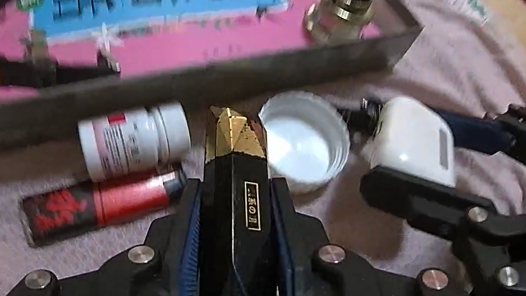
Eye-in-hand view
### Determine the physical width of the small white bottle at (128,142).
26 millimetres

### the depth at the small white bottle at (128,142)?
135 millimetres

